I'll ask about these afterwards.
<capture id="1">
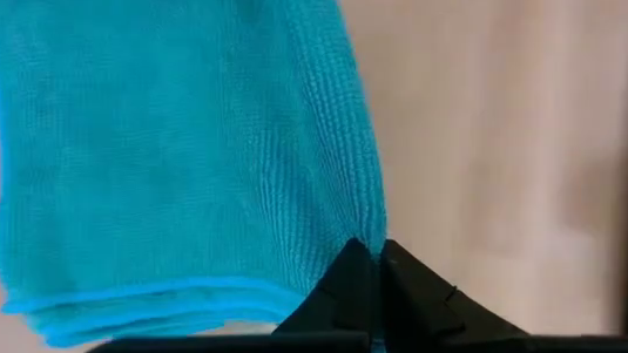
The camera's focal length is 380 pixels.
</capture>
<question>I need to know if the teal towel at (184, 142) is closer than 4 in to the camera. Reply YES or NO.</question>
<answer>NO</answer>
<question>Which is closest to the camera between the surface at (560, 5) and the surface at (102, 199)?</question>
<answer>surface at (102, 199)</answer>
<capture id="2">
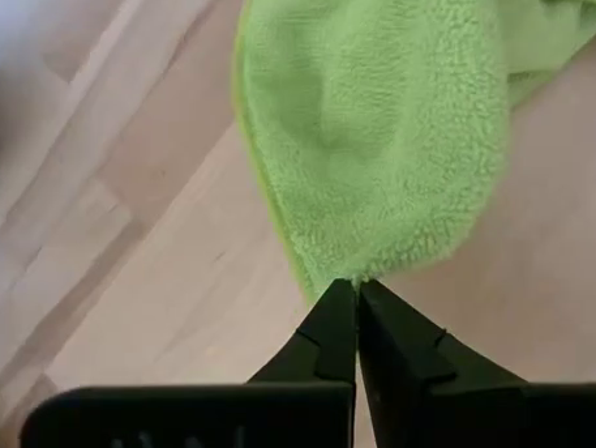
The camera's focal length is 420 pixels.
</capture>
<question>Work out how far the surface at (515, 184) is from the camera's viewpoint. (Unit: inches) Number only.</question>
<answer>6.7</answer>
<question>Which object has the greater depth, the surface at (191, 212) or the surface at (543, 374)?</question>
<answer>surface at (191, 212)</answer>
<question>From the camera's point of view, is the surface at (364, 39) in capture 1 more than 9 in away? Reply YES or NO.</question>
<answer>NO</answer>
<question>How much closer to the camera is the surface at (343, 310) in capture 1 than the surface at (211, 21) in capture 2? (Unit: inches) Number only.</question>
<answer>5.9</answer>
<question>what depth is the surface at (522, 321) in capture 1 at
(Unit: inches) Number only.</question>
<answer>6.8</answer>
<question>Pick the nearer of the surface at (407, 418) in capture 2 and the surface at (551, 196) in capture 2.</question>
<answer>surface at (407, 418) in capture 2</answer>
